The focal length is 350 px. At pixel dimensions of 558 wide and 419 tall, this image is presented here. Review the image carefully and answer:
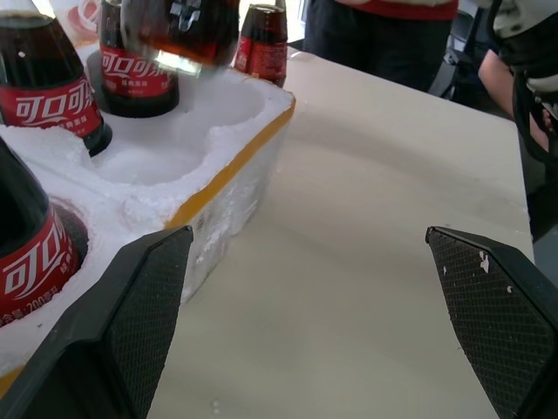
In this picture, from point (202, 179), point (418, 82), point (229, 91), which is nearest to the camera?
point (202, 179)

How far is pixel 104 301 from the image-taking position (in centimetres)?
6.1

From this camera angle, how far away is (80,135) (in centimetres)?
20.5

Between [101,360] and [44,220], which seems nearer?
[101,360]

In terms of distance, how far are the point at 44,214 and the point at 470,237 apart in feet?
0.44

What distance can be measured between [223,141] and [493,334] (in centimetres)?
16.9

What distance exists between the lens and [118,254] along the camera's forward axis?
0.244 feet

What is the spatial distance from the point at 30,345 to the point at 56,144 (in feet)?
0.36

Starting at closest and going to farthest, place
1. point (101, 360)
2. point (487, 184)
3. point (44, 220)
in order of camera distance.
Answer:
1. point (101, 360)
2. point (44, 220)
3. point (487, 184)

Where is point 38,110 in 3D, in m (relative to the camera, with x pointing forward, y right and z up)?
(0.187, -0.131, 0.055)

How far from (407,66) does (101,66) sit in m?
0.77

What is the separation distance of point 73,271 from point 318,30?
2.965 ft

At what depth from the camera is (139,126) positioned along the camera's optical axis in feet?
0.81

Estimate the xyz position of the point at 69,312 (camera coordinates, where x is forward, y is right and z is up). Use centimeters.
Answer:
(6.0, -3.7, -1.8)

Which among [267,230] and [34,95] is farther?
[267,230]

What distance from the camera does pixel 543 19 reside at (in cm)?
23.0

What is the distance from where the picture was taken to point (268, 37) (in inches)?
12.66

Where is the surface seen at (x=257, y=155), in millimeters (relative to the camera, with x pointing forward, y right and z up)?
(235, -14, 38)

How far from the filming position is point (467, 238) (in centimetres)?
8.4

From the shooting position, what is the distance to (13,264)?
111 mm

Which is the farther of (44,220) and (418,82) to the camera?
(418,82)

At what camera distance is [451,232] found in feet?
0.30

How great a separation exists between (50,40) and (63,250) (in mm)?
124
